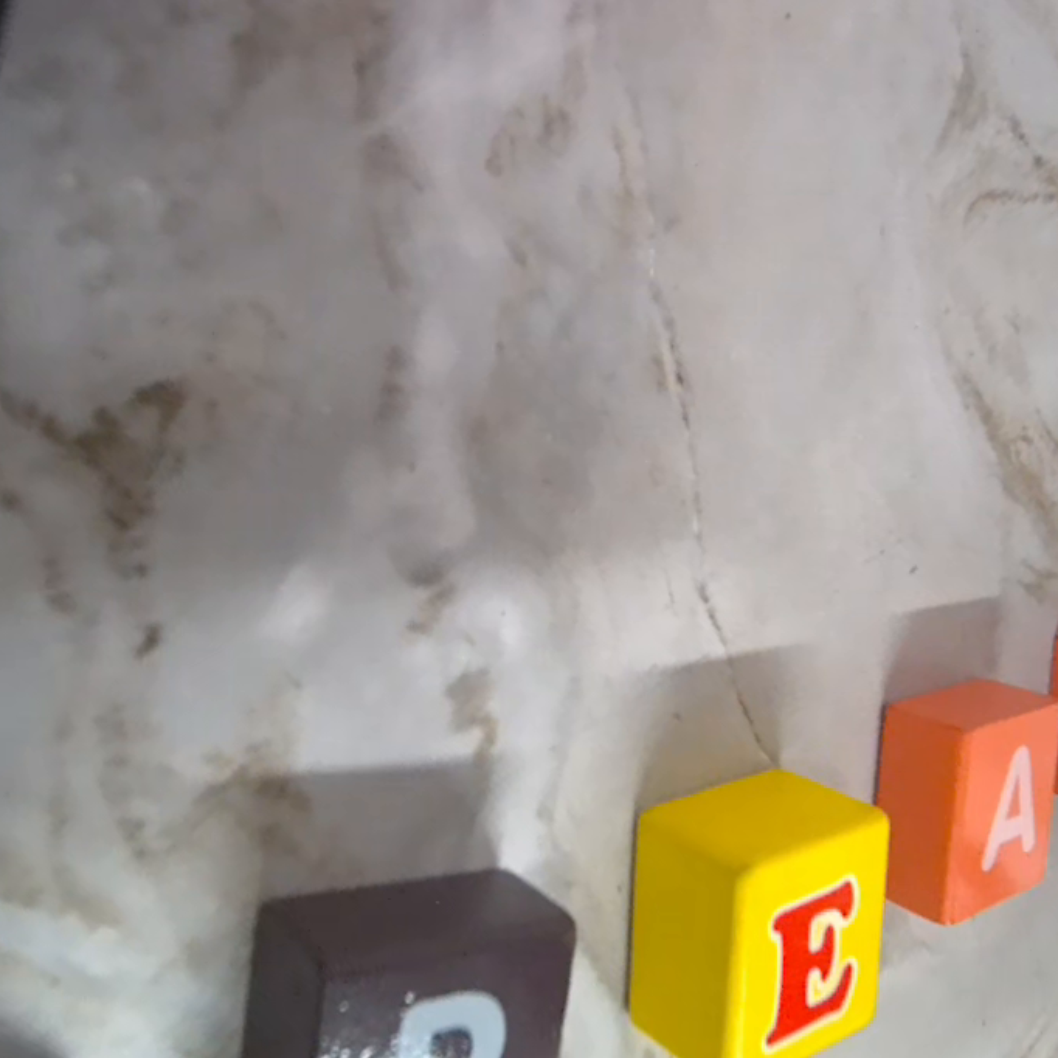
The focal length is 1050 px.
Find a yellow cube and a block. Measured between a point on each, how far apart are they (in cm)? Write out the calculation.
Yellow cube: at (756, 947), depth: about 12.2 cm
Block: at (404, 1012), depth: about 9.8 cm
Offset across the image: about 3.7 cm
Depth offset = 12.2 - 9.8 = 2.4 cm
Distance = sqrt(offset across the image^2 + depth offset^2) = sqrt(3.7^2 + 2.4^2) = 4.4 cm
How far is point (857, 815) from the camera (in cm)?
13.5
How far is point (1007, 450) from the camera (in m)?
0.175
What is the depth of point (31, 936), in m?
0.091
